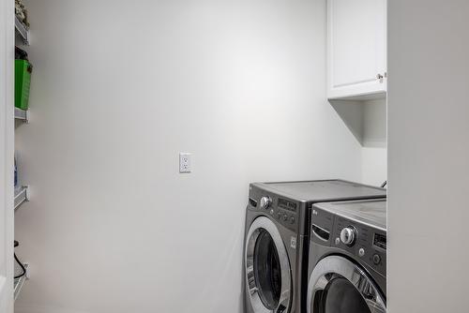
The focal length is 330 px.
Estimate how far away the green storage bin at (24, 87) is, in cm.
143.0
